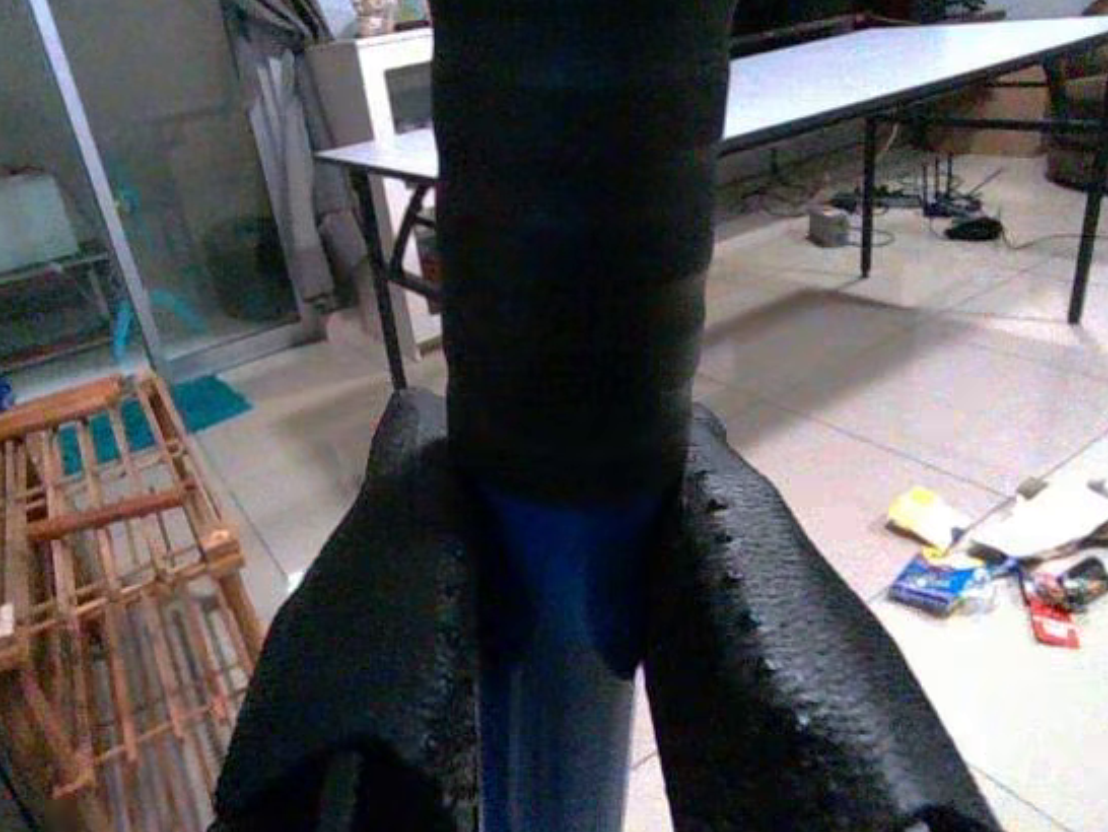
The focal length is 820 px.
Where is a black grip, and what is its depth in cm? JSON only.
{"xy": [583, 7], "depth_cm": 5.6}
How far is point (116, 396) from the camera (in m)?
1.198
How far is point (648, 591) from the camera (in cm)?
7.7
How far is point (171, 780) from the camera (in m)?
1.115
